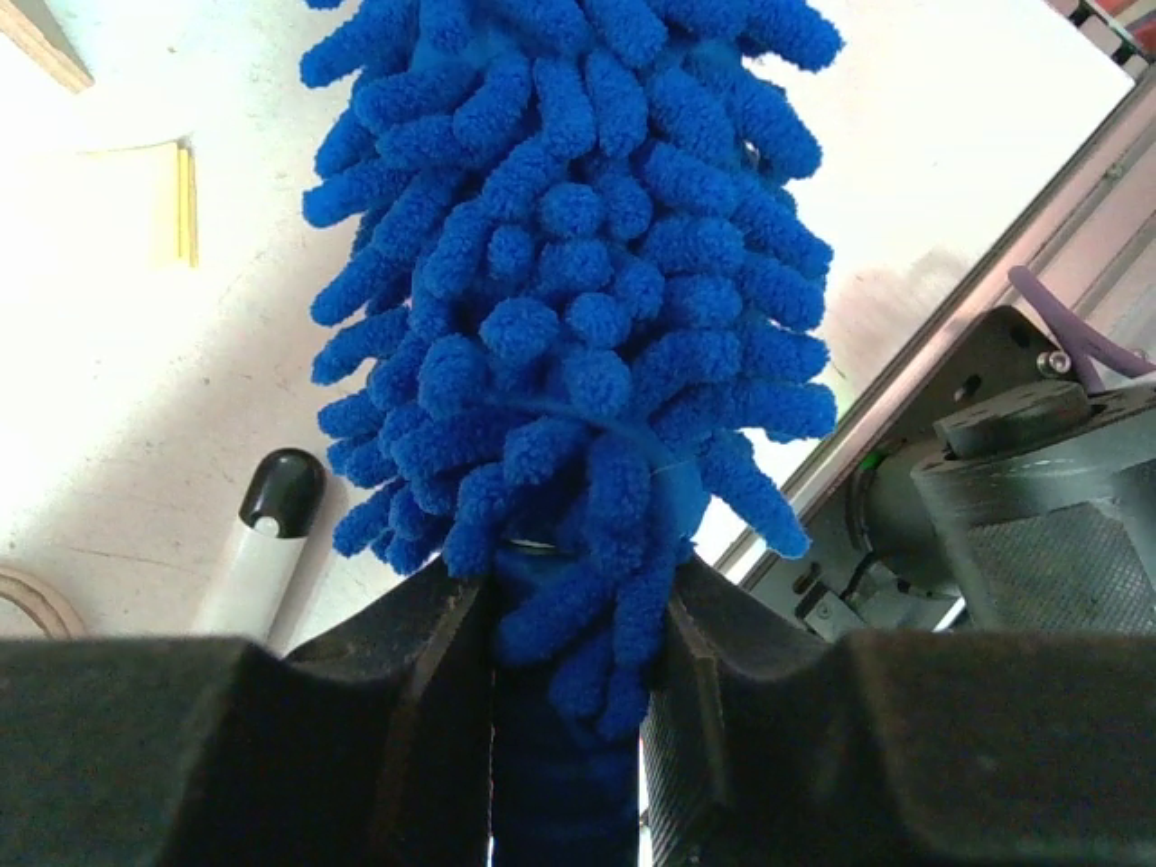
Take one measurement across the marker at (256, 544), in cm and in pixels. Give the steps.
Real size ≈ 2.7 cm
Edges: (231, 534), (296, 561)
Size in the image = sqrt((296 - 231)^2 + (561 - 534)^2) = 70 px
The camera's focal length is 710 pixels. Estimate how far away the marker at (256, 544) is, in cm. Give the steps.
Depth = focal length * real size / size in the image = 710 * 2.7 / 70 = 27.4 cm
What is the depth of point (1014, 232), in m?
0.33
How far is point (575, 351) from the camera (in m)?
0.10
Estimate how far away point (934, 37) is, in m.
0.34
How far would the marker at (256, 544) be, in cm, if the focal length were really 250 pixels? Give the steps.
Depth = focal length * real size / size in the image = 250 * 2.7 / 70 = 9.6 cm
